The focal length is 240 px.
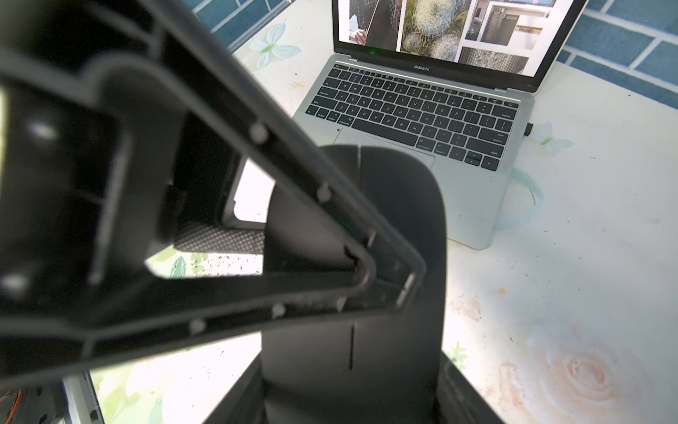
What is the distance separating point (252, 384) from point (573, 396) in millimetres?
287

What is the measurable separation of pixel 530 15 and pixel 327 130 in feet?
0.88

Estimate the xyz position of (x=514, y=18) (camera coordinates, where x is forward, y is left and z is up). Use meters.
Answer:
(0.281, -0.204, 0.220)

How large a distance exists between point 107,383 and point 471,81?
601 millimetres

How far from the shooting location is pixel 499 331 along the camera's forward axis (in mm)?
233

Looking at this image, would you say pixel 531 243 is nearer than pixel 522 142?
Yes

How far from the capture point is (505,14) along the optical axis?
0.929ft

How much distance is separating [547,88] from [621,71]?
3.05 inches

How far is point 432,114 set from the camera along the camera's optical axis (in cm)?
33.3

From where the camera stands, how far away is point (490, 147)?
29.9cm

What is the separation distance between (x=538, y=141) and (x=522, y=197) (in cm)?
7.9

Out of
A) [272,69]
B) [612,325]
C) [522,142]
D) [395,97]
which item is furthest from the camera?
[272,69]

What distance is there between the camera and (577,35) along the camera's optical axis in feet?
1.02

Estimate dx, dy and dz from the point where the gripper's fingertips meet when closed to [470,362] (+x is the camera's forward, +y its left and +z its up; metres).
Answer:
(0.132, -0.122, -0.078)

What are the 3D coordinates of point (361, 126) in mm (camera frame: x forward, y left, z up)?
(348, -29, 124)

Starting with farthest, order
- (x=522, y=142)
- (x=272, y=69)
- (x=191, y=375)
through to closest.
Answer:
(x=272, y=69) > (x=522, y=142) > (x=191, y=375)

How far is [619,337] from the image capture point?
0.22m

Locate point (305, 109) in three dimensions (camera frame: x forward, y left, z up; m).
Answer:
(0.383, 0.057, 0.162)

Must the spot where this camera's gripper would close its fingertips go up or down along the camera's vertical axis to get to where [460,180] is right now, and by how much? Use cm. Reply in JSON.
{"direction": "up", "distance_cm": 9.4}

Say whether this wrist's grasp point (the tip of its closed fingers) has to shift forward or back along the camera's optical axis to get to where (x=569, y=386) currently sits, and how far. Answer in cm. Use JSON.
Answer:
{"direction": "forward", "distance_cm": 11.5}

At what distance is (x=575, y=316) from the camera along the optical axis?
0.745ft

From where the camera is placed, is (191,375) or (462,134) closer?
(191,375)

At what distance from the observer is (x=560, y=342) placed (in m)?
0.22

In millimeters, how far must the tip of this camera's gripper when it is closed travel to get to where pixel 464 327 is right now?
197

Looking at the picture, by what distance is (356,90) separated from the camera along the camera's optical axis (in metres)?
0.38

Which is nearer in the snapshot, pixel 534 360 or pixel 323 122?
pixel 534 360

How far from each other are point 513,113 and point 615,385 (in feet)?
0.93
